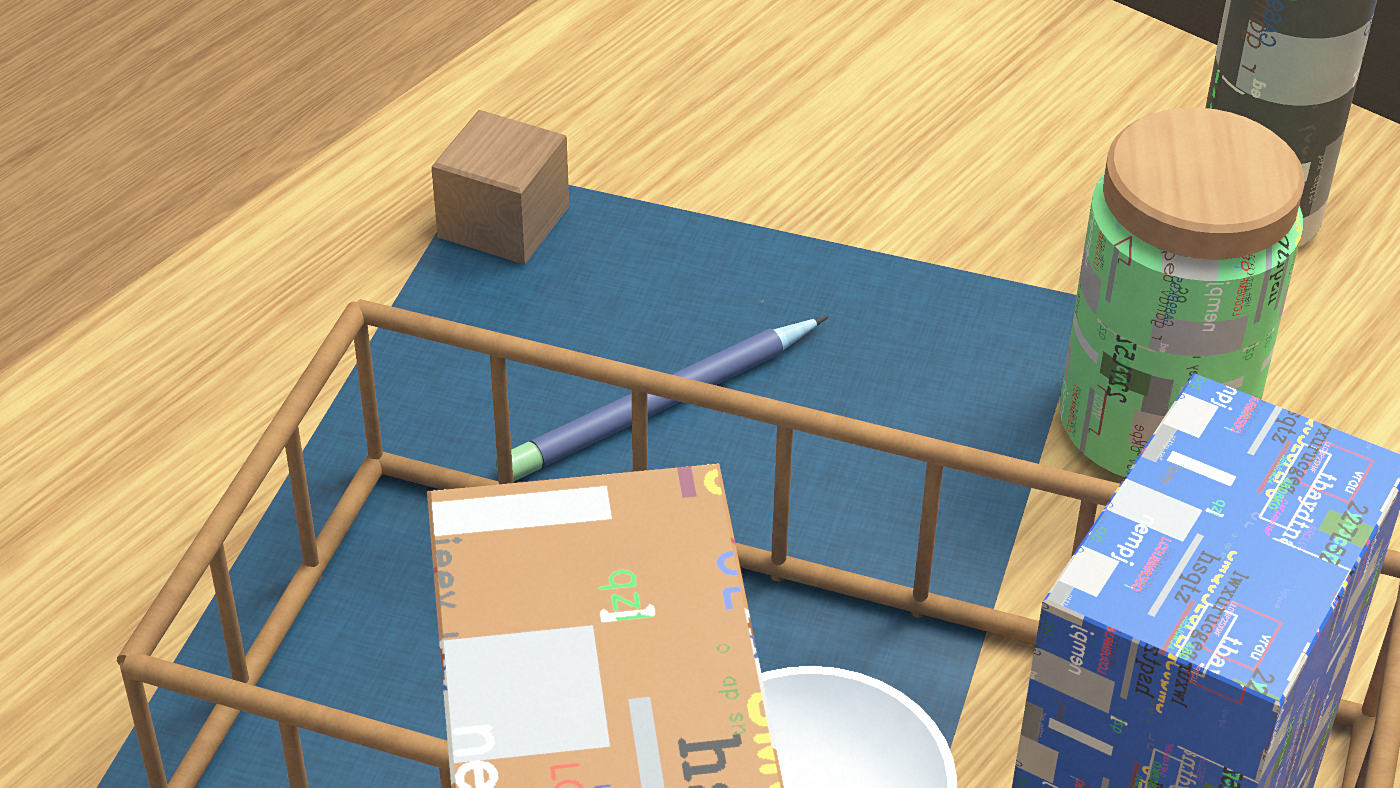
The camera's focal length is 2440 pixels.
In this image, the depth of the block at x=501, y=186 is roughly 36.3 inches.
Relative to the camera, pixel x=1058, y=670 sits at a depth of 24.7 inches.
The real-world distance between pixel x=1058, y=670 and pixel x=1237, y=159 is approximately 9.6 inches.
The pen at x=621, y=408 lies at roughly 34.5 inches from the camera.
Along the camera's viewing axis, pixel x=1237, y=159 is 31.6 inches out.
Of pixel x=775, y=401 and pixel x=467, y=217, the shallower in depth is pixel x=775, y=401.
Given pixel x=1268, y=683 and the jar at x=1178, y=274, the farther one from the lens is the jar at x=1178, y=274.
